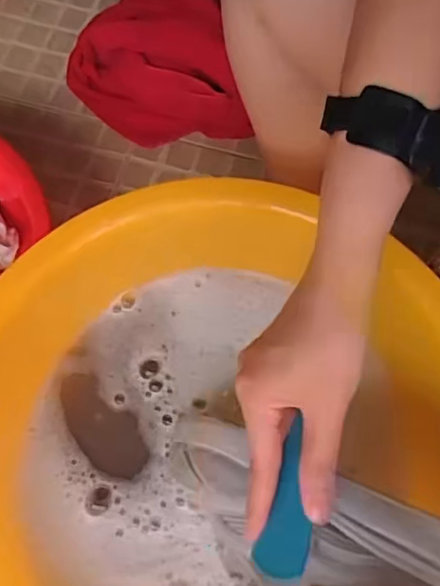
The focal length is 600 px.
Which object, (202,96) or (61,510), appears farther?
(202,96)

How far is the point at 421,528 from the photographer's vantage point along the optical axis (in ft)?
1.121

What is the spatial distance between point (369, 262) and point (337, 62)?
16.1 centimetres

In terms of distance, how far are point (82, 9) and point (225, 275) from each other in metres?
0.663

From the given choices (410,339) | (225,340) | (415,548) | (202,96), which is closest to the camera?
(415,548)

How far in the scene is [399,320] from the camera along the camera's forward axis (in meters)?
0.462

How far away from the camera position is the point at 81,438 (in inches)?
19.61

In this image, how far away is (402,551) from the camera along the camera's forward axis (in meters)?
0.346

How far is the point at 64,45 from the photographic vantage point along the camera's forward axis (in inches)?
36.41

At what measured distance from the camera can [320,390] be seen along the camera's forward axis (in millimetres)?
350

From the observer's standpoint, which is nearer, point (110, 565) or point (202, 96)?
point (110, 565)

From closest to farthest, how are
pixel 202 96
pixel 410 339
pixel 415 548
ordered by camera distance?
pixel 415 548, pixel 410 339, pixel 202 96

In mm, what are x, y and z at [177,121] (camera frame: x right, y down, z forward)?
(-63, -255, 856)

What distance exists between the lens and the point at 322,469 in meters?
0.358

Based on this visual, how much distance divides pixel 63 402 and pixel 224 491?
0.157m

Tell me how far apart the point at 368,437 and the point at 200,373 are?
0.139m

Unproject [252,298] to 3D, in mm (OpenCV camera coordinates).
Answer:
(28, 1, 523)

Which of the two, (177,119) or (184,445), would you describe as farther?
(177,119)

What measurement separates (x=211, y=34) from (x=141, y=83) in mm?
126

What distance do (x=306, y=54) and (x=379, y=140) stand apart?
0.397 feet

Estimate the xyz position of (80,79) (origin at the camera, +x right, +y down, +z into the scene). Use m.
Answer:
(-0.213, -0.325, 0.868)

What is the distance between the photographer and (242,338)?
0.513 m

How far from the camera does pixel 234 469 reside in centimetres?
42.2
